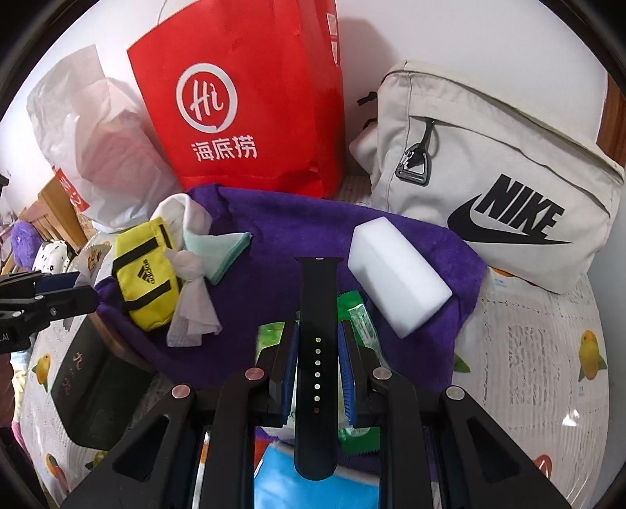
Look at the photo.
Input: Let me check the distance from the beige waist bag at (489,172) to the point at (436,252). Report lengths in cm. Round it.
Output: Approximately 9 centimetres
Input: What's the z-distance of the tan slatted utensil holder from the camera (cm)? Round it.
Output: I can't answer that: there isn't a tan slatted utensil holder in the photo.
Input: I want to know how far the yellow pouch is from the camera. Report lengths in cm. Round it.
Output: Approximately 20 centimetres
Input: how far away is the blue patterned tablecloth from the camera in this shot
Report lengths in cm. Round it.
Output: I don't see the blue patterned tablecloth anywhere in the frame.
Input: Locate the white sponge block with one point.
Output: (395,274)
